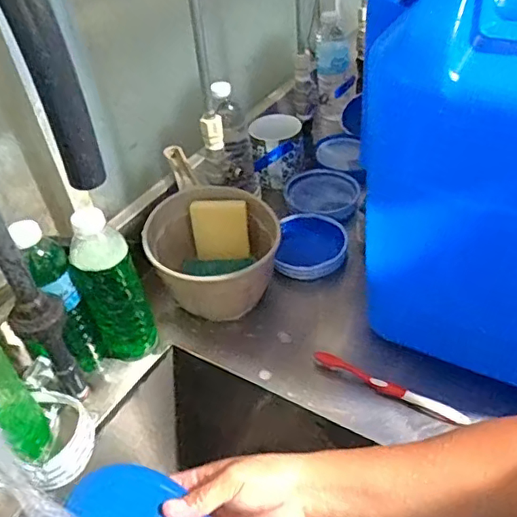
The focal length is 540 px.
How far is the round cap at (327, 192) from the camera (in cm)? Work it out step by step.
Opposite edges: (285, 186), (362, 200)
True size ≈ 13.0 cm
Size in pixels = sqrt((362 - 285)^2 + (200 - 186)^2) = 78 px
Distance = focal length * true size / size in pixels = 540 * 13.0 / 78 = 90.0 cm
